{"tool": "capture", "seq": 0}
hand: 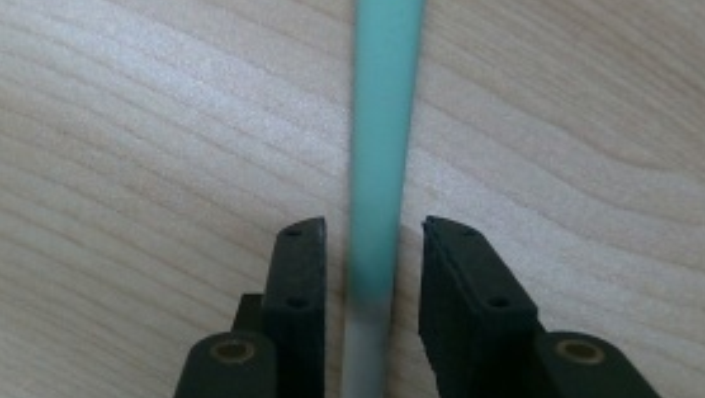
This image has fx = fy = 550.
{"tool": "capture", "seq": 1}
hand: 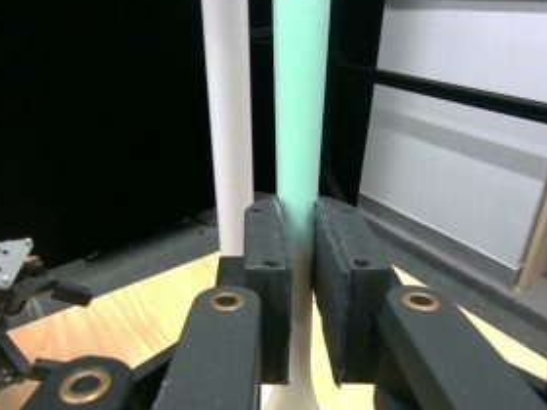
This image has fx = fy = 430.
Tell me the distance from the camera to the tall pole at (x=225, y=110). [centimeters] Close to 18.5 cm.
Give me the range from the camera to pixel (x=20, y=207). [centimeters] Depth: 135.9 cm.
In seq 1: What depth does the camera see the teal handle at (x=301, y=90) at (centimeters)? 8.4 cm, roughly.
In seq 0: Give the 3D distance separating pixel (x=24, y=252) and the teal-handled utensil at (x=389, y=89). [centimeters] Just about 8.4 cm.
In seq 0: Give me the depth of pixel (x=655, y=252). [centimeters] The depth is 12.2 cm.
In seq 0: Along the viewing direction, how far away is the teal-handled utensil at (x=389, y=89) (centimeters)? Approximately 10.3 cm.
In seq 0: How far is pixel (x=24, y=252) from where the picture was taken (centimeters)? 11.4 cm or so.
